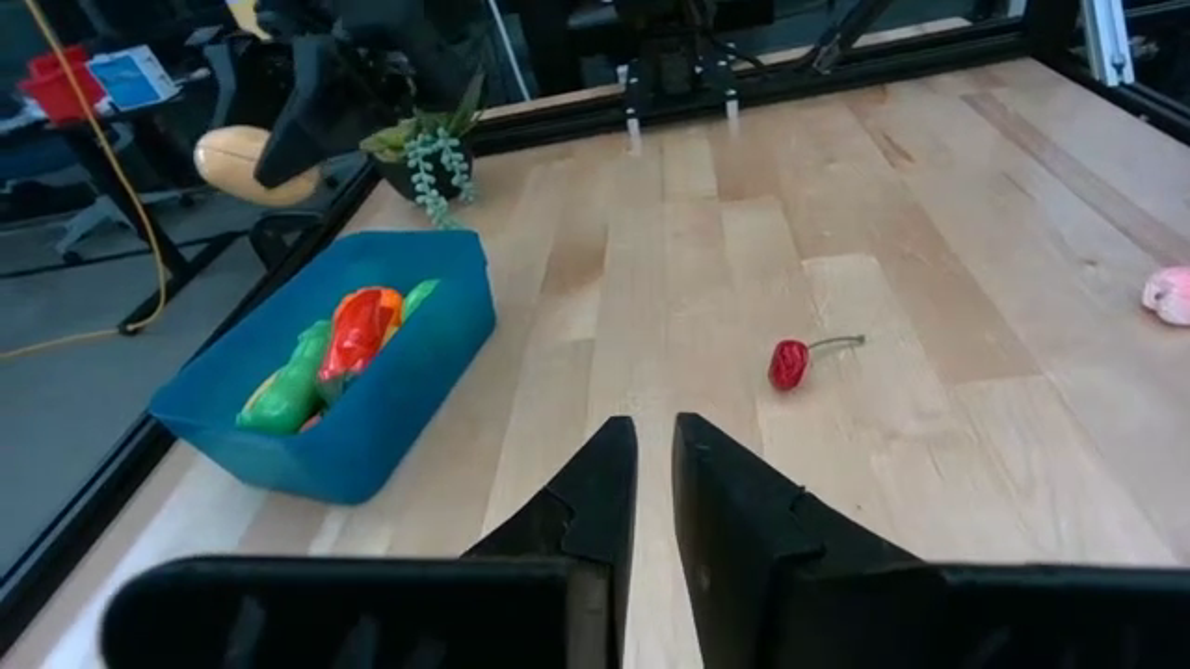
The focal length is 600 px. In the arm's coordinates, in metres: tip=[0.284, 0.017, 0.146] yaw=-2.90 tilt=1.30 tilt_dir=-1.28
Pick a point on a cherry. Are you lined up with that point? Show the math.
Cherry: at (791, 363)
Where the gripper would land, going straight down: below the image
Gap right in the image ≈ 0.065 m
Gap up in the image ≈ 0.173 m
Image right, in the arm's axes = (cos(yaw), sin(yaw)) = (cos(-2.90), sin(-2.90)) = (-0.971, -0.239)
Image up, in the arm's axes = (-sin(yaw), cos(yaw)) = (0.239, -0.971)
Move = gap right × image right + gap up × image up = 0.065 × (-0.971, -0.239) + 0.173 × (0.239, -0.971) = (-0.022, -0.184) m
Target = tip + move = (0.284, 0.017) + (-0.022, -0.184) = (0.262, -0.167) m
Length of the move = √((-0.022)² + (-0.184)²) = 0.185 m
Lined up (within 0.02 m)? 0.185 ≥ 0.02, so no
